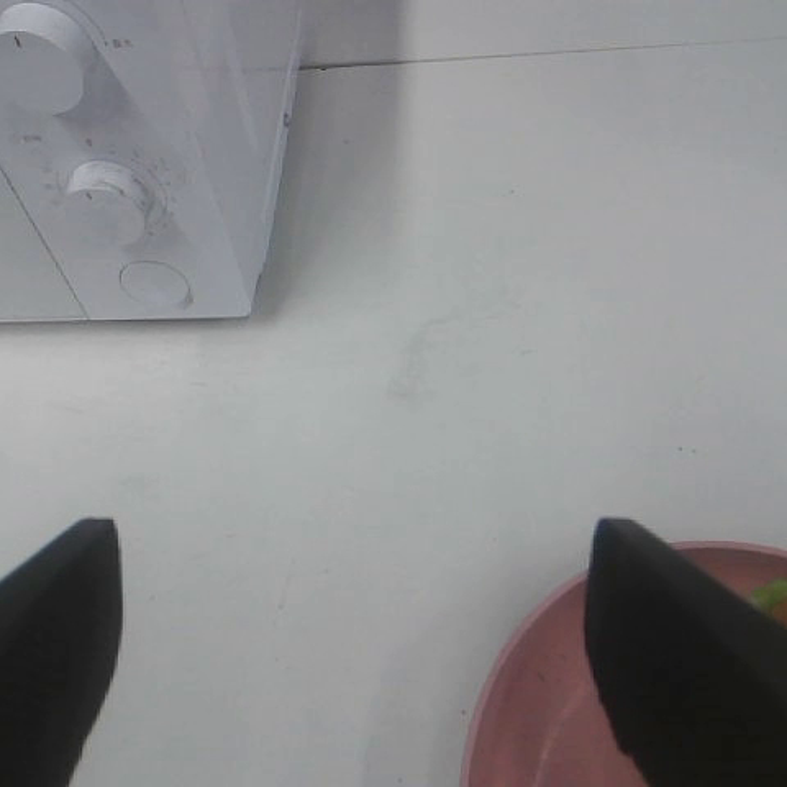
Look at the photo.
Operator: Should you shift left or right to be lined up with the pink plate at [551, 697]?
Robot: Right.
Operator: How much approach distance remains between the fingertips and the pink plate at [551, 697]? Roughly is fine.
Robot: 0.15 m.
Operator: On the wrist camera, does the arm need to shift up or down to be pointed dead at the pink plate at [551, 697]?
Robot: Down.
